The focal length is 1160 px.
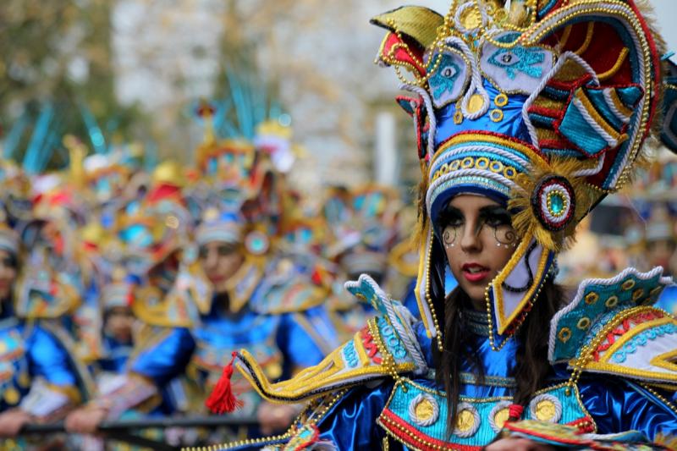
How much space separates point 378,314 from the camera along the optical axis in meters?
3.48

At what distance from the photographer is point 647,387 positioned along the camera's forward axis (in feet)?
9.79

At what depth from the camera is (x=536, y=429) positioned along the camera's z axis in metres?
2.71

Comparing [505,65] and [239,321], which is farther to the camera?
[239,321]

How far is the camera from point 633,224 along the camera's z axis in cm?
1035

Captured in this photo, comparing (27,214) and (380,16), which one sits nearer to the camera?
(380,16)

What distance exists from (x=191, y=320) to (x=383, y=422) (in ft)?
13.6

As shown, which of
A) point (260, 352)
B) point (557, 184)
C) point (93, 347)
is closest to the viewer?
point (557, 184)

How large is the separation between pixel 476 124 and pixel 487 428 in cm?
83

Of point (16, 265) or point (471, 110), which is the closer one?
point (471, 110)

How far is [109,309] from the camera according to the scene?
31.6 ft

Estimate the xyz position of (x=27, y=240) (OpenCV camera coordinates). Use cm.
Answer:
(-219, 11, 820)

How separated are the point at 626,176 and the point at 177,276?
5933 mm

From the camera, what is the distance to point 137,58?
27406 mm

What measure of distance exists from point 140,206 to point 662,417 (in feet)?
30.4

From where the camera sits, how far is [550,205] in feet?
10.0

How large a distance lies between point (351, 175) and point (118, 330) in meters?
21.3

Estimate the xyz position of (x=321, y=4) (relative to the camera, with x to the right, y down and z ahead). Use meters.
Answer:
(-0.43, -5.76, 30.31)

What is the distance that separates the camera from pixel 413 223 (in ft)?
11.9

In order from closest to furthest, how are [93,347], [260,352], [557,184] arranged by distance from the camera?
[557,184], [260,352], [93,347]

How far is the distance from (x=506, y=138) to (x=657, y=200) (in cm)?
647

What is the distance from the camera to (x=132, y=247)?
10.7 m

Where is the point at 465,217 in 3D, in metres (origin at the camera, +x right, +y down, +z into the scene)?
(0.35, -0.02, 3.15)
